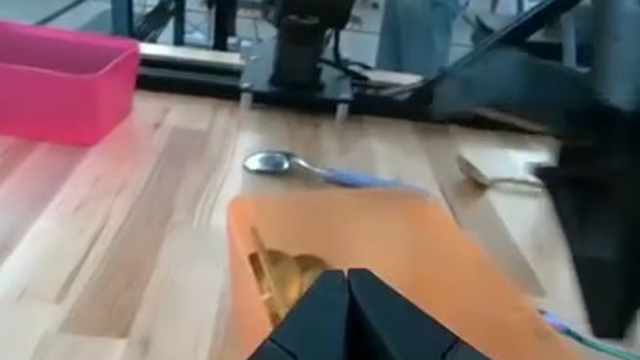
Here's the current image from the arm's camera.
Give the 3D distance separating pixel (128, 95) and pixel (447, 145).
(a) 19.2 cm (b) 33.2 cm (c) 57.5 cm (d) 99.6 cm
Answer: (b) 33.2 cm
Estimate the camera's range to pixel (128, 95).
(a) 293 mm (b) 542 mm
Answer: (b) 542 mm
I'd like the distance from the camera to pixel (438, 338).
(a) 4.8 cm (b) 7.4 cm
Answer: (b) 7.4 cm
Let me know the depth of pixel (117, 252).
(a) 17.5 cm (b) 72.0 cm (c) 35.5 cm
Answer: (c) 35.5 cm
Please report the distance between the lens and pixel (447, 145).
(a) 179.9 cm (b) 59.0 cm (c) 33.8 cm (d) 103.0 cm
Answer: (b) 59.0 cm
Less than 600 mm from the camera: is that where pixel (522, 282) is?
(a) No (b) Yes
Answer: (b) Yes
